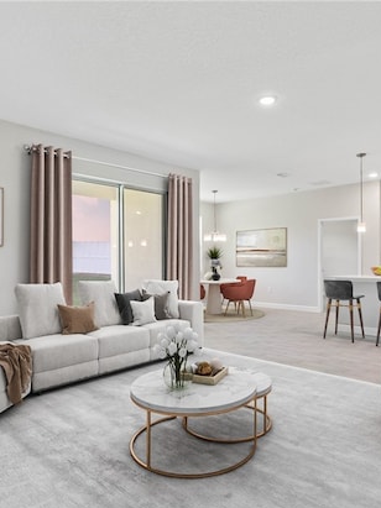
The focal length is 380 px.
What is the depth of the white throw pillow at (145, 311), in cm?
457.0
